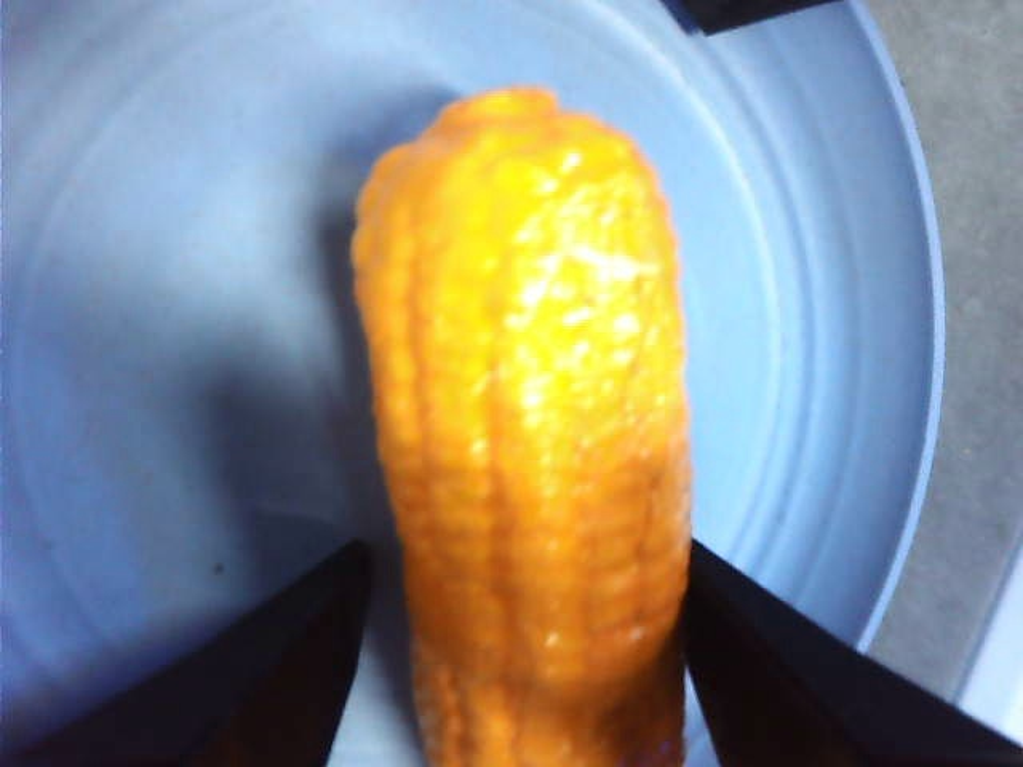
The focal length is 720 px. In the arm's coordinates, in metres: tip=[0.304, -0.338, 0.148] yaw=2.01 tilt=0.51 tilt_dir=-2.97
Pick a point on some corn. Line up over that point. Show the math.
Corn: pixel (528, 430)
Where the gripper would land: (529, 558)
Offset right in the image ≈ -0.005 m
Offset up in the image ≈ 0.019 m
Image right, in the arm's axes = (cos(yaw), sin(yaw)) = (cos(2.01), sin(2.01)) = (-0.425, 0.905)
Image up, in the arm's axes = (-sin(yaw), cos(yaw)) = (-0.905, -0.425)
Move = offset right × image right + offset up × image up = -0.005 × (-0.425, 0.905) + 0.019 × (-0.905, -0.425) = (-0.015, -0.013) m
New position = tip + move = (0.304, -0.338) + (-0.015, -0.013) = (0.289, -0.351) m
Distance to move = √((-0.015)² + (-0.013)²) = 0.01985 m
Lined up before moving (within 0.02 m)? 0.01985 < 0.02, so yes
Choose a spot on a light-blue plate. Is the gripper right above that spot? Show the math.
Light-blue plate: pixel (160, 320)
Where the gripper would land: (529, 558)
Offset right in the image ≈ -0.059 m
Offset up in the image ≈ 0.039 m
Image right, in the arm's axes = (cos(yaw), sin(yaw)) = (cos(2.01), sin(2.01)) = (-0.425, 0.905)
Image up, in the arm's axes = (-sin(yaw), cos(yaw)) = (-0.905, -0.425)
Move = offset right × image right + offset up × image up = -0.059 × (-0.425, 0.905) + 0.039 × (-0.905, -0.425) = (-0.010, -0.070) m
New position = tip + move = (0.304, -0.338) + (-0.010, -0.070) = (0.294, -0.408) m
Distance to move = √((-0.010)² + (-0.070)²) = 0.071 m
Lined up (within 0.02 m)? 0.071 ≥ 0.02, so no
